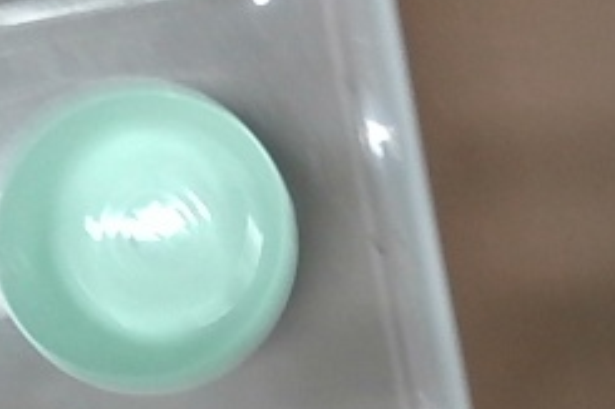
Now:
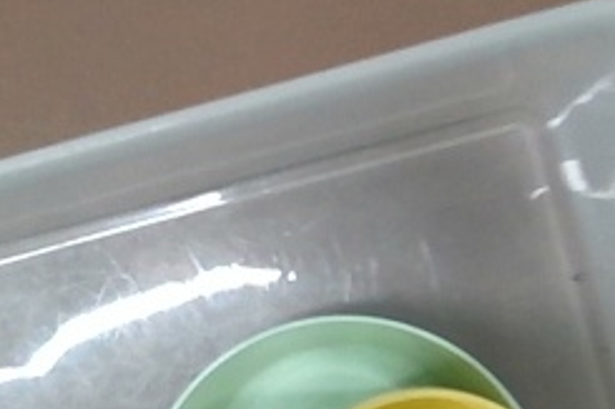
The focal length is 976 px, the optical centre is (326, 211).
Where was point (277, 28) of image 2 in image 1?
out of view
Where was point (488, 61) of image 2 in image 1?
out of view
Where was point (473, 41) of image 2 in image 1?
out of view
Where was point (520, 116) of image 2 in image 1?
out of view
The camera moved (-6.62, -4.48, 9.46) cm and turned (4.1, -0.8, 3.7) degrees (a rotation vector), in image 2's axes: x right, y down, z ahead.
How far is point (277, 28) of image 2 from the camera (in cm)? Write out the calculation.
Match in image 1: out of view, so can't triangulate
Depth ≈ 33.2 cm
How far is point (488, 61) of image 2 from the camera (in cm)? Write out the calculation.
Match in image 1: out of view, so can't triangulate
Depth ≈ 24.1 cm
